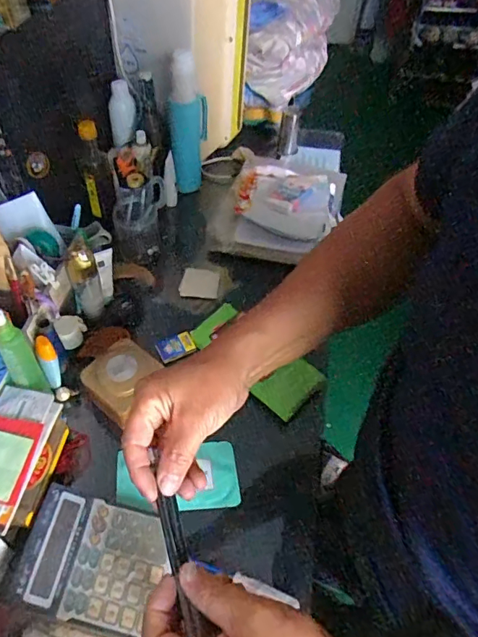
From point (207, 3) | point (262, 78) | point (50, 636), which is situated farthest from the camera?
point (262, 78)

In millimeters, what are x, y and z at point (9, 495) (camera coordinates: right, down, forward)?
(-280, 215, 539)

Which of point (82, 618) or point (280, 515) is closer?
point (82, 618)

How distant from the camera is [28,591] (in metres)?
0.51

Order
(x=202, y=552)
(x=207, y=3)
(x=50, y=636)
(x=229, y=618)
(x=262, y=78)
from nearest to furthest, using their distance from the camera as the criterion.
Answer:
(x=229, y=618)
(x=50, y=636)
(x=202, y=552)
(x=207, y=3)
(x=262, y=78)

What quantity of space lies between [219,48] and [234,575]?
96.1 cm

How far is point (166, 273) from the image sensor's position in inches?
35.14

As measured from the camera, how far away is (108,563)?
0.55m

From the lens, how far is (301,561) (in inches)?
23.11

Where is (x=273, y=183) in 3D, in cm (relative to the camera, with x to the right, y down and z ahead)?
(7.1, -29.9, 102.1)

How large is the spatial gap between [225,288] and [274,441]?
310mm

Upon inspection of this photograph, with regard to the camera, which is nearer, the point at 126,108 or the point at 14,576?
the point at 14,576

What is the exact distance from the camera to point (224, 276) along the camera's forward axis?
0.89 m

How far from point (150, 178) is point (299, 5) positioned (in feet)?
2.39

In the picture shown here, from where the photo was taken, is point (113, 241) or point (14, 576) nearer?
point (14, 576)

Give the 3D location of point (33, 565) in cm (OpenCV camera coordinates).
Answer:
(-23.9, 28.6, 52.3)

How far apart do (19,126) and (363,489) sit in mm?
773

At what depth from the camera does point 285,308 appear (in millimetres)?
422

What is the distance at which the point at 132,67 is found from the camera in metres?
0.97

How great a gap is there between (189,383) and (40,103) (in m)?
0.64

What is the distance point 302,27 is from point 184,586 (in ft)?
3.99

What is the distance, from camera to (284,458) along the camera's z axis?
678 mm

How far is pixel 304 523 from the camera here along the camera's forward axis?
618mm
